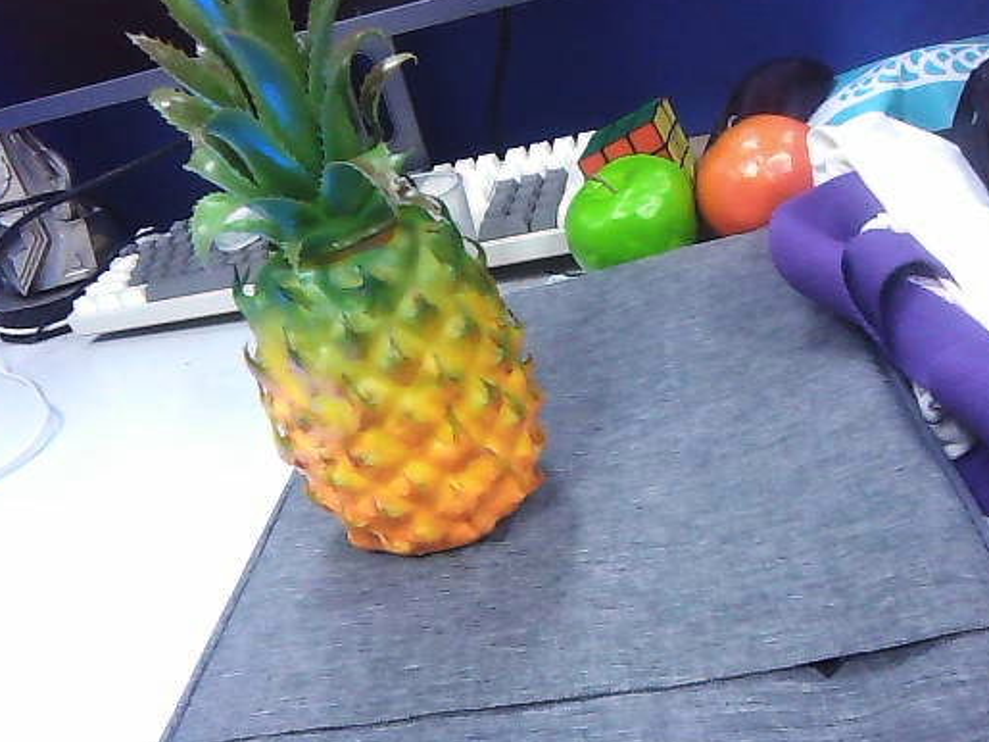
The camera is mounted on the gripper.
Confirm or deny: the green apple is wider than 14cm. no
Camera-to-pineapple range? 29.2cm
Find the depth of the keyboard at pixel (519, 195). 63.1cm
